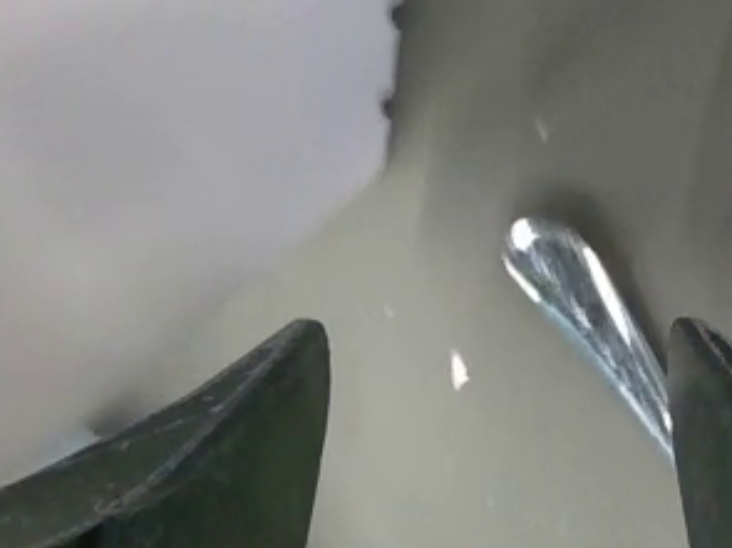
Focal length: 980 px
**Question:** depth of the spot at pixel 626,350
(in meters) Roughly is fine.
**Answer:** Its depth is about 0.16 meters.

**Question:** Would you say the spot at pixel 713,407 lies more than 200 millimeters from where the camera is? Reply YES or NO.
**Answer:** NO

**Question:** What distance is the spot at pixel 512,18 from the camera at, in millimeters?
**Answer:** Depth: 148 millimeters.

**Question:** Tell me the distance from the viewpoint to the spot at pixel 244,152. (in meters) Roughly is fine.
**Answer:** About 0.14 meters from the camera.

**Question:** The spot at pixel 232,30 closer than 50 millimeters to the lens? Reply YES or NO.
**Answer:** NO

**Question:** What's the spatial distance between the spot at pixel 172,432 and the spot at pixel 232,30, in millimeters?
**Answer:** It comes to 51 millimeters.

